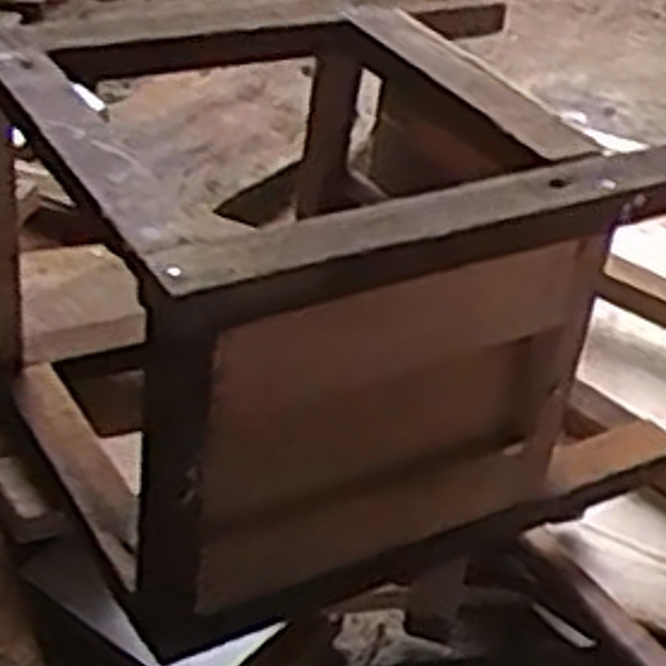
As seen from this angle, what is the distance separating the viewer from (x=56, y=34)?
0.723 meters

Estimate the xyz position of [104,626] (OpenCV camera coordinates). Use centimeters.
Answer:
(-12.0, 15.3, 71.4)

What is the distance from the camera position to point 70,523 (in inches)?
28.99

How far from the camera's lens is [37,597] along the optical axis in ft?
2.361

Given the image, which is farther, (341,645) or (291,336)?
(341,645)

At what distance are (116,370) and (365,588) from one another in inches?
8.76

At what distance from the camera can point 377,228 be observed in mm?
581

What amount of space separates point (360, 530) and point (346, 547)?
11 millimetres

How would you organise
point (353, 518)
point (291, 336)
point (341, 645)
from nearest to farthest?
point (291, 336) < point (353, 518) < point (341, 645)

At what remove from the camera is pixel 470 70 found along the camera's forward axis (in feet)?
2.393

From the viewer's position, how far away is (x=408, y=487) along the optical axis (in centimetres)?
68.9

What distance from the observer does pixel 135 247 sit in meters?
0.554

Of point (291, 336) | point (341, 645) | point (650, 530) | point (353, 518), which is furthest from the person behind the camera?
point (650, 530)

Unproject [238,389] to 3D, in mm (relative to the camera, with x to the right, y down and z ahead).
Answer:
(-40, 24, 573)

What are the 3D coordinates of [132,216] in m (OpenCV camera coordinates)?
(-0.083, -0.048, 0.569)

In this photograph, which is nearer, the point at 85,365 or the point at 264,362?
the point at 264,362

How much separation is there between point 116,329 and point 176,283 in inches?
11.67

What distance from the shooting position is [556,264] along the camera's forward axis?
64.8cm

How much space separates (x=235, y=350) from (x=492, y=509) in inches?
8.97

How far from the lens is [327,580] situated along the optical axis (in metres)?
0.694

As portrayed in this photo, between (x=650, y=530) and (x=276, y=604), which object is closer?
(x=276, y=604)

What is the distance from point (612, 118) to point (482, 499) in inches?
25.76

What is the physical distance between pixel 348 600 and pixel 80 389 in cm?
22.0
